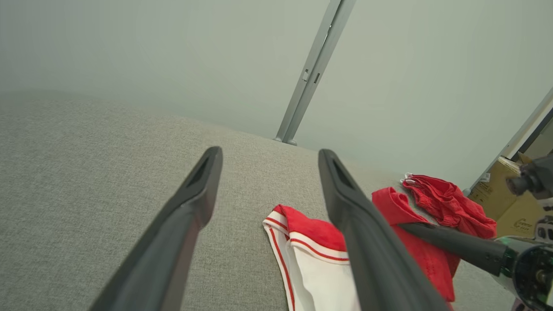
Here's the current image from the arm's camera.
The distance from the camera to the spot at pixel (169, 149) is 14.6 inches.
The distance from the camera to the spot at pixel (124, 219) is 9.7 inches.
The distance from the camera to the spot at pixel (246, 227) is 11.8 inches.
The distance from the camera to the spot at pixel (83, 160) is 11.4 inches.
The distance from the camera to the spot at pixel (75, 278) is 7.5 inches.
The distance from the camera to the spot at pixel (448, 67) is 34.3 inches.
The distance between the lens and the spot at pixel (345, 50) is 31.2 inches.
